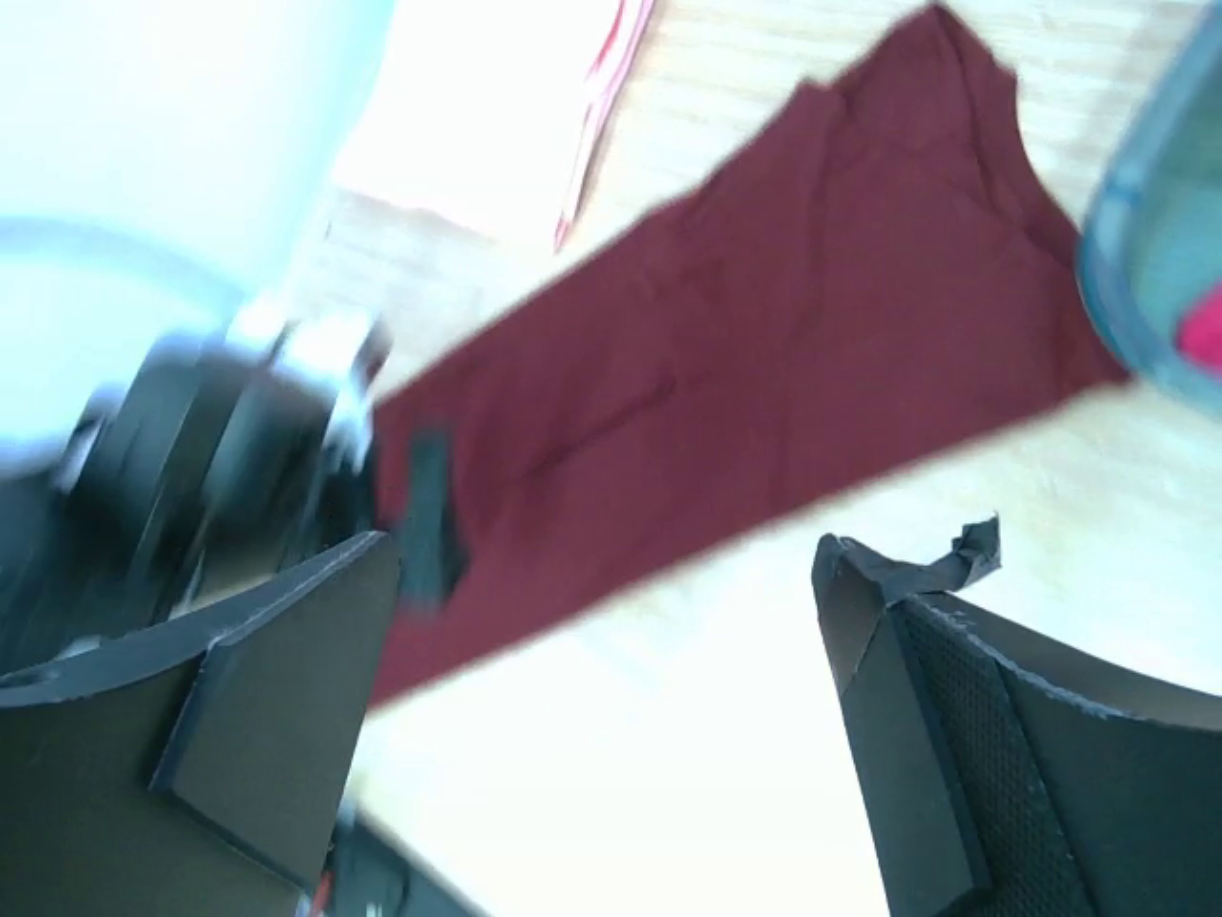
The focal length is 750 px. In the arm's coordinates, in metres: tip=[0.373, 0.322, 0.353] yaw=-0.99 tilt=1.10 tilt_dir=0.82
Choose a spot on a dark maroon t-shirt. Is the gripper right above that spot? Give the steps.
Dark maroon t-shirt: pixel (854, 304)
Spot straight below the gripper: (838, 574)
Gap right in the picture ≈ 0.018 m
Gap up in the picture ≈ 0.163 m
Picture right, in the arm's axes = (cos(yaw), sin(yaw)) = (cos(-0.99), sin(-0.99)) = (0.549, -0.836)
Picture up, in the arm's axes = (-sin(yaw), cos(yaw)) = (0.836, 0.549)
Move = gap right * picture right + gap up * picture up = 0.018 * (0.549, -0.836) + 0.163 * (0.836, 0.549) = (0.146, 0.074) m
Goal = tip + move = (0.373, 0.322) + (0.146, 0.074) = (0.519, 0.396) m
Length of the move = sqrt(0.146^2 + 0.074^2) = 0.164 m
Lined up (within 0.02 m)? 0.164 >= 0.02, so no
